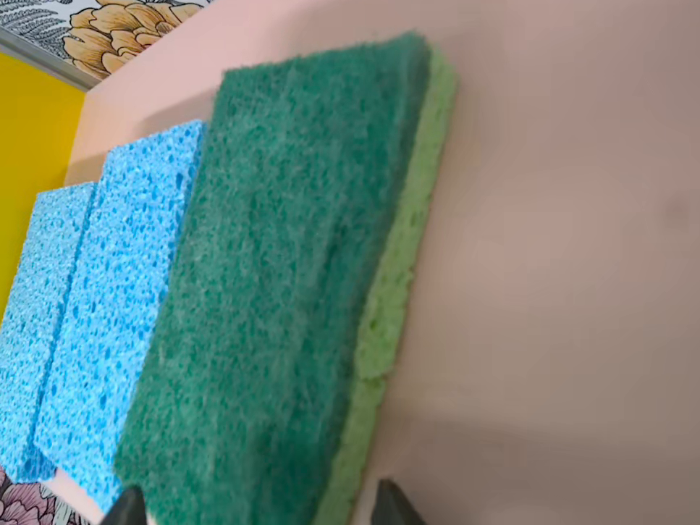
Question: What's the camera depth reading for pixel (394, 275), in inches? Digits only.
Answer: 4.2

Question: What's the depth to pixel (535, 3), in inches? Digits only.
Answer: 4.3

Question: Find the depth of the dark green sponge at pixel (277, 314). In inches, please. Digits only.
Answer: 4.2

